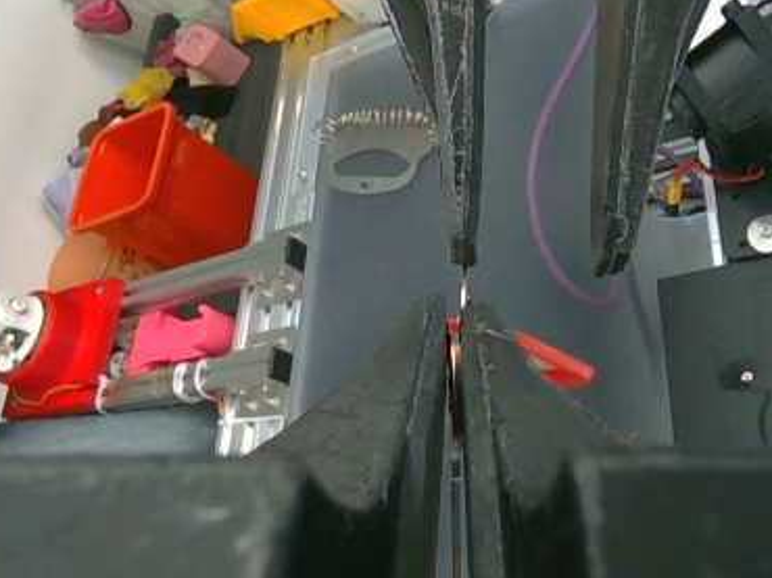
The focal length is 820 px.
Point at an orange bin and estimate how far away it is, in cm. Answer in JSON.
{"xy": [161, 182], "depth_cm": 190.5}
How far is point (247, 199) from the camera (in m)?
2.158
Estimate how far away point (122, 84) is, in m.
2.790
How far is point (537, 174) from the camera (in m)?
0.744
